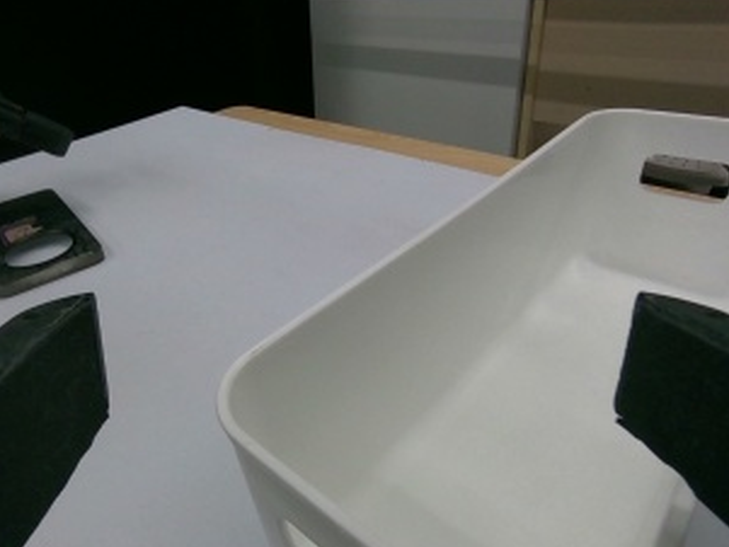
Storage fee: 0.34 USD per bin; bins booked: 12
**Is the point at <618, 71> less than 3000 mm away from where the picture was taken? (Y/N)**
Y.

**In this image, which is closer: the point at <672, 441> or the point at <521, 228>?**
The point at <672, 441>.

**Given 500 mm, is the spot at <35, 240> nearer the camera than that? (Y/N)**
Y.

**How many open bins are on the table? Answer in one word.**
One

**What is the depth value of the point at <500, 255>, in mm?**
250 mm.

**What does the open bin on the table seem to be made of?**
It seems to be made of plastic.

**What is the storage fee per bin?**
The storage fee is 0.34 USD per bin.

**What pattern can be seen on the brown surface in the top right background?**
It has horizontal stripes in lighter and darker shades of brown.

